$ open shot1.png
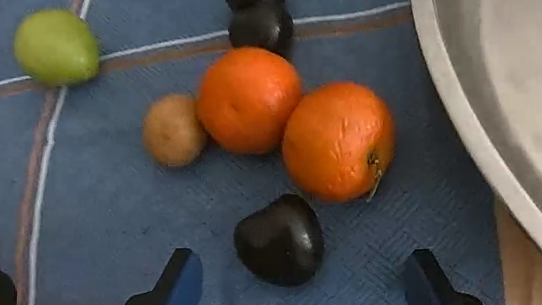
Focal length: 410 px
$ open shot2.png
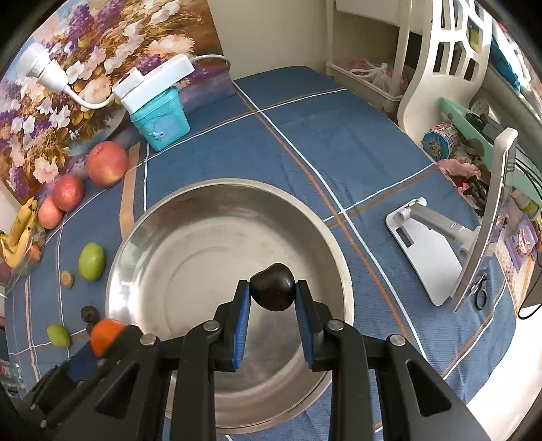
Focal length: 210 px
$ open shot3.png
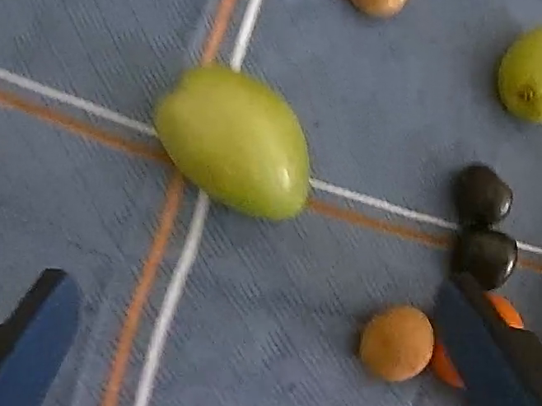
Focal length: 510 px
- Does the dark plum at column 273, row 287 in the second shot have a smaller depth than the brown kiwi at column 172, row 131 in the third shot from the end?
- Yes
